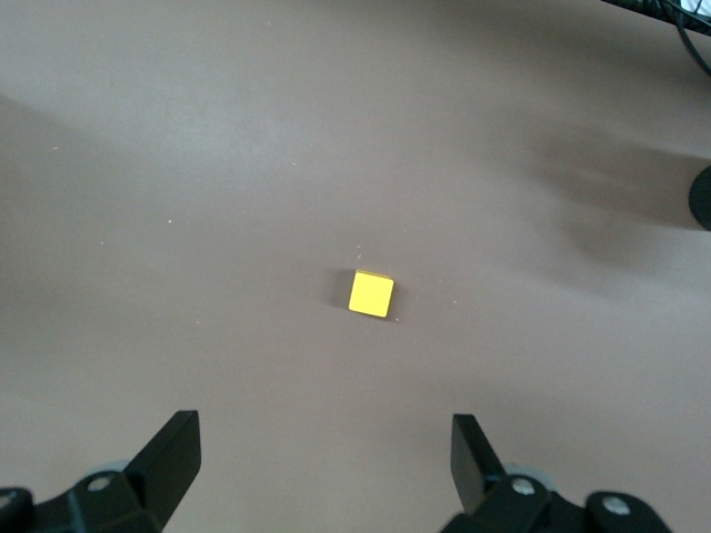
Determine whether the yellow block at x=371, y=293 is wider than 2 centimetres. Return a boolean.
true

Find the distance between the yellow block at x=371, y=293 and the camera.
56.6 centimetres

